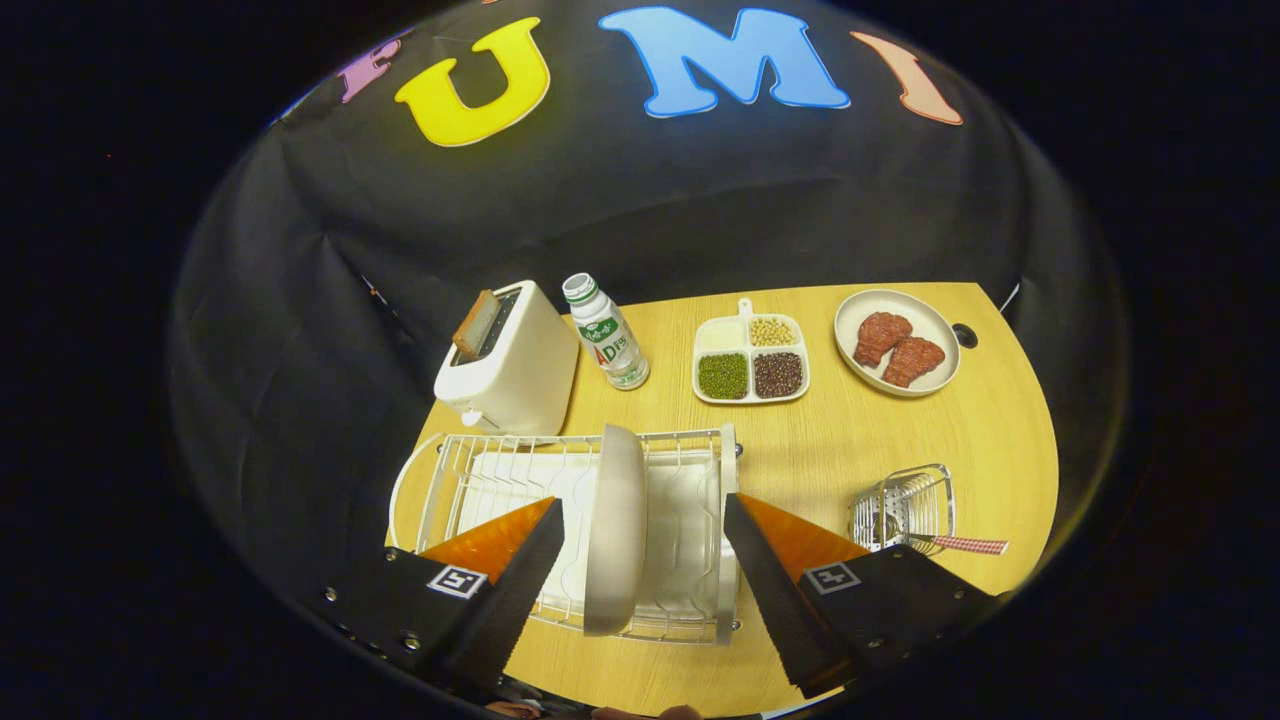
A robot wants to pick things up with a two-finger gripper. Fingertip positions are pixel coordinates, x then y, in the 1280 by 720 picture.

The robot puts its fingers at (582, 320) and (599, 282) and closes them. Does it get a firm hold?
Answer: Yes

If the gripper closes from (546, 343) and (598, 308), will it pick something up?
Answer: No

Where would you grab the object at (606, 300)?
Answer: [[564, 315], [614, 293]]

